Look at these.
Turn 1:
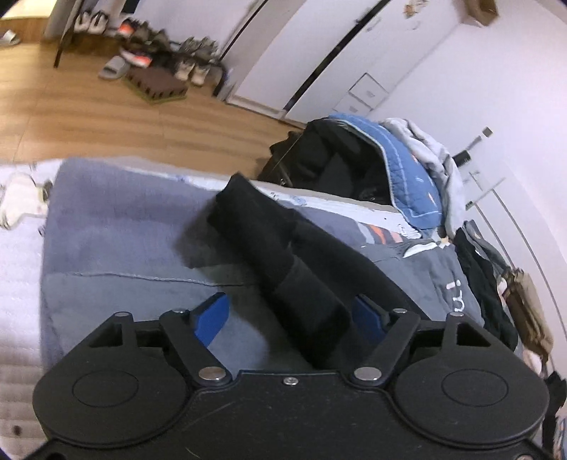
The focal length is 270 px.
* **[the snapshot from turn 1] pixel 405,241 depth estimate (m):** 0.4
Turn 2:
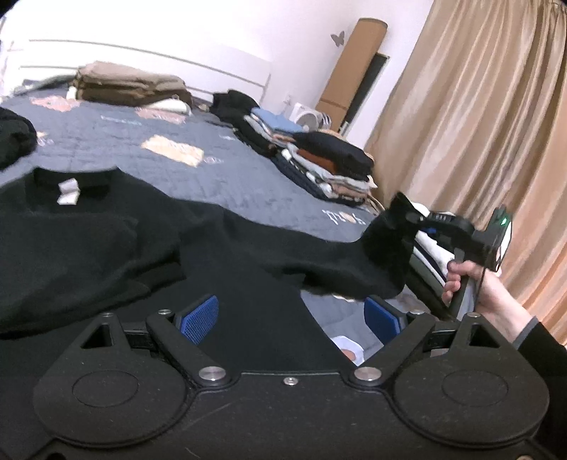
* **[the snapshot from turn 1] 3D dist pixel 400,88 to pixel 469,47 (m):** 0.8
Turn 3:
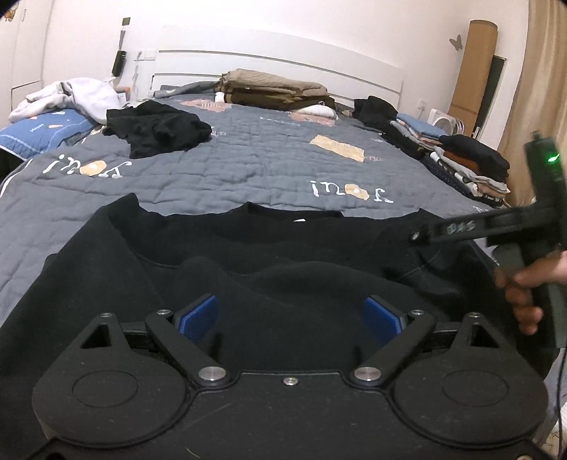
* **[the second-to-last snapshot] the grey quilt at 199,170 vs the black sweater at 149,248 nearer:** black sweater
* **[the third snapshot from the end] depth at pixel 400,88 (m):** 1.8
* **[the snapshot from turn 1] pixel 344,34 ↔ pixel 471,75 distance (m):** 1.0
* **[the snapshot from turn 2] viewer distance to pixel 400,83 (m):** 1.5
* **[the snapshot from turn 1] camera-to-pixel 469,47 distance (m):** 1.3
